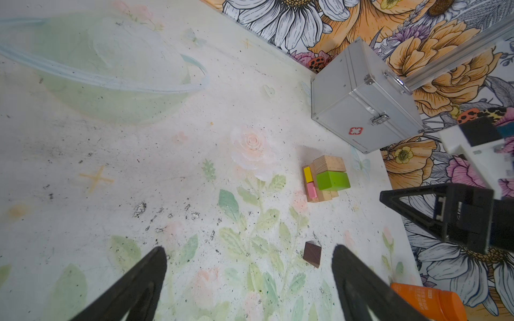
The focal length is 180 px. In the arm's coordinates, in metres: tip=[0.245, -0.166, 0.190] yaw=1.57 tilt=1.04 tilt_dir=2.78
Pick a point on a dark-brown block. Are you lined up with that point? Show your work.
Dark-brown block: pixel (313, 250)
Where the gripper would land if it went straight down: (176, 255)
Error right in the picture: about 0.239 m
Error up in the picture: about 0.005 m
Picture right, in the arm's axes = (cos(yaw), sin(yaw)) = (cos(1.57), sin(1.57)) = (0.001, 1.000)
Picture up, in the arm's axes = (-sin(yaw), cos(yaw)) = (-1.000, 0.001)
Move = error right * picture right + error up * picture up = 0.239 * (0.001, 1.000) + 0.005 * (-1.000, 0.001) = (-0.005, 0.239) m
New position = tip + move = (0.245, -0.166) + (-0.005, 0.239) = (0.240, 0.073) m
Length of the move = sqrt((-0.005)^2 + 0.239^2) = 0.239 m
Lined up (within 0.02 m)? 0.239 >= 0.02, so no
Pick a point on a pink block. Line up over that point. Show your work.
Pink block: pixel (311, 188)
Where the gripper would land if it went straight down: (176, 255)
Error right in the picture: about 0.239 m
Error up in the picture: about 0.111 m
Picture right, in the arm's axes = (cos(yaw), sin(yaw)) = (cos(1.57), sin(1.57)) = (0.001, 1.000)
Picture up, in the arm's axes = (-sin(yaw), cos(yaw)) = (-1.000, 0.001)
Move = error right * picture right + error up * picture up = 0.239 * (0.001, 1.000) + 0.111 * (-1.000, 0.001) = (-0.111, 0.239) m
New position = tip + move = (0.245, -0.166) + (-0.111, 0.239) = (0.134, 0.073) m
Length of the move = sqrt((-0.111)^2 + 0.239^2) = 0.264 m
Lined up before moving (within 0.02 m)? 0.264 >= 0.02, so no
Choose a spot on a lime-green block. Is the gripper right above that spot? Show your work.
Lime-green block: pixel (332, 181)
Where the gripper would land if it went straight down: (176, 255)
Error right in the picture: about 0.240 m
Error up in the picture: about 0.111 m
Picture right, in the arm's axes = (cos(yaw), sin(yaw)) = (cos(1.57), sin(1.57)) = (0.001, 1.000)
Picture up, in the arm's axes = (-sin(yaw), cos(yaw)) = (-1.000, 0.001)
Move = error right * picture right + error up * picture up = 0.240 * (0.001, 1.000) + 0.111 * (-1.000, 0.001) = (-0.111, 0.240) m
New position = tip + move = (0.245, -0.166) + (-0.111, 0.240) = (0.134, 0.074) m
Length of the move = sqrt((-0.111)^2 + 0.240^2) = 0.264 m
Lined up (within 0.02 m)? 0.264 >= 0.02, so no
